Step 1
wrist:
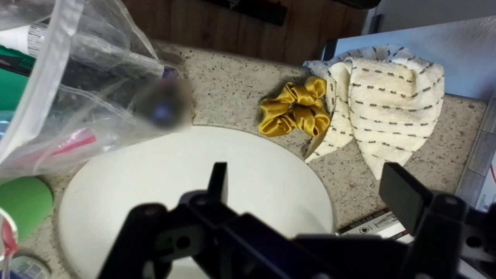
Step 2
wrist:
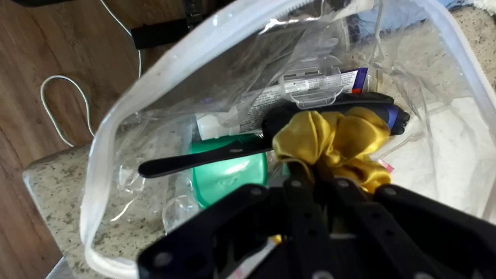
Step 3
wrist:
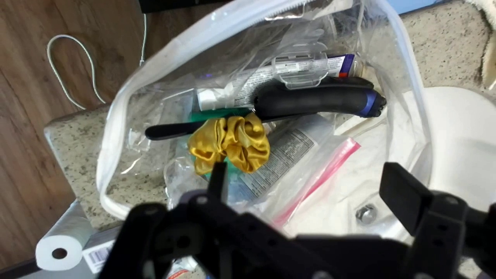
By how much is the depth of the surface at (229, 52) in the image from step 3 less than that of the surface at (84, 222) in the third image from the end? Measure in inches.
6.7
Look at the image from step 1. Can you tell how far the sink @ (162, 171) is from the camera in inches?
16.0
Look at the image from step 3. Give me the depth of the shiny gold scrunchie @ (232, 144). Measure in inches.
11.0
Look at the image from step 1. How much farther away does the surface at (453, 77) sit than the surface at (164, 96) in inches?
10.0
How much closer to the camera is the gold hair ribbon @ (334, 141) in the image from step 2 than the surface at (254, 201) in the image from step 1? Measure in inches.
11.7
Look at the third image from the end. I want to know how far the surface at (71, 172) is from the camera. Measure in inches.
14.9
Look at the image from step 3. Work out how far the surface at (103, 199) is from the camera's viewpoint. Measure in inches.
10.5
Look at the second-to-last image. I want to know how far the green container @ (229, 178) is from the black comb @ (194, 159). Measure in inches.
2.3
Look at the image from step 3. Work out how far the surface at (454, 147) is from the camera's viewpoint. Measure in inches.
18.2
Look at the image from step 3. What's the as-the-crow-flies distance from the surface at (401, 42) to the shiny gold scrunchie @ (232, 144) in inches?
6.5
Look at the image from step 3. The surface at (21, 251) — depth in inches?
48.7
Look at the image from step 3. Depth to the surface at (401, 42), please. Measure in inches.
6.9
